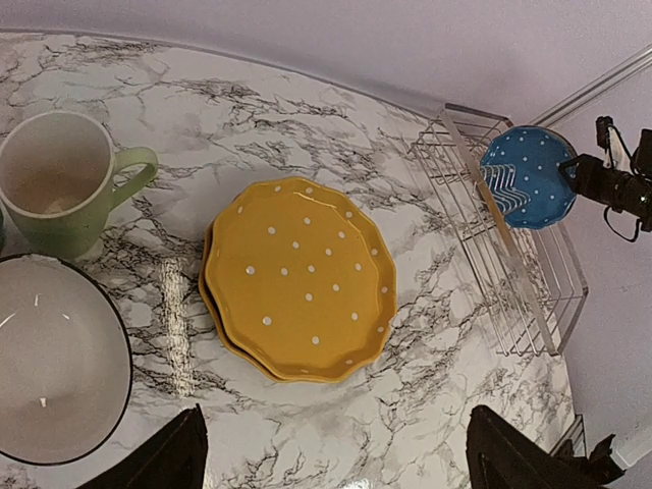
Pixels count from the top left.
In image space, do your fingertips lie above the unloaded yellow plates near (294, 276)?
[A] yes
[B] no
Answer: B
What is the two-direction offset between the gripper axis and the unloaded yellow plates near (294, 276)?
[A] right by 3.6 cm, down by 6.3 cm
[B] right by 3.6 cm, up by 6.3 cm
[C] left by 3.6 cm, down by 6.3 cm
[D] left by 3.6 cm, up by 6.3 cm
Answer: C
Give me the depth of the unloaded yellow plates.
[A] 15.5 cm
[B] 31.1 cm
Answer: B
